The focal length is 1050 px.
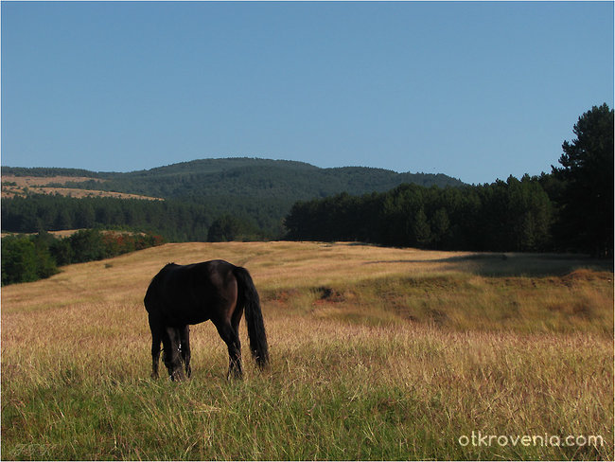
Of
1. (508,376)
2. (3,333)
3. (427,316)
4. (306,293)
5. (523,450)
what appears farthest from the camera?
(306,293)

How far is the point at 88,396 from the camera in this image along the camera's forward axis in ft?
37.3

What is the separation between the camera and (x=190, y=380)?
12.5m

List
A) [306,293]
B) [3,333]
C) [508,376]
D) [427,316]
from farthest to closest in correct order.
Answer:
[306,293] → [427,316] → [3,333] → [508,376]

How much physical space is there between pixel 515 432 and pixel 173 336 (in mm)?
6886

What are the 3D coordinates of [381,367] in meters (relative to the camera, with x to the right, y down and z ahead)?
(0.94, 1.73, 13.28)

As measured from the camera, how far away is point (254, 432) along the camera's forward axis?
8516 mm

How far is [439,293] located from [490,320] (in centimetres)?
1299

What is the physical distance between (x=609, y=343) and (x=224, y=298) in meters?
9.31

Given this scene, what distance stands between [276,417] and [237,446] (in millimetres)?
968

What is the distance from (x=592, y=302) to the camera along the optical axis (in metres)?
48.2

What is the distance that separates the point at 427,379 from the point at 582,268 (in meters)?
59.6

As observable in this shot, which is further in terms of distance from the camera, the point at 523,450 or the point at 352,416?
the point at 352,416

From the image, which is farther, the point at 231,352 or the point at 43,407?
the point at 231,352

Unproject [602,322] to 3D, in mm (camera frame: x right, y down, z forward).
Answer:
(11485, 3558, 40875)

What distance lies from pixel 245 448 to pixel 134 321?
24.9m

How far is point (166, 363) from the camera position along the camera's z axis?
1411 centimetres

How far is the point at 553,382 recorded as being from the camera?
11.9 metres

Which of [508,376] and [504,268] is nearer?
[508,376]

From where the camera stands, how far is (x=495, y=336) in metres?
21.9

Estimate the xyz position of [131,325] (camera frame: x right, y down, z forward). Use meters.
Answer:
(-5.12, 2.74, 30.58)

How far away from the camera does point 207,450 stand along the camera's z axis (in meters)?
8.61

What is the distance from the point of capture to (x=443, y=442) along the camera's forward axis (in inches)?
330
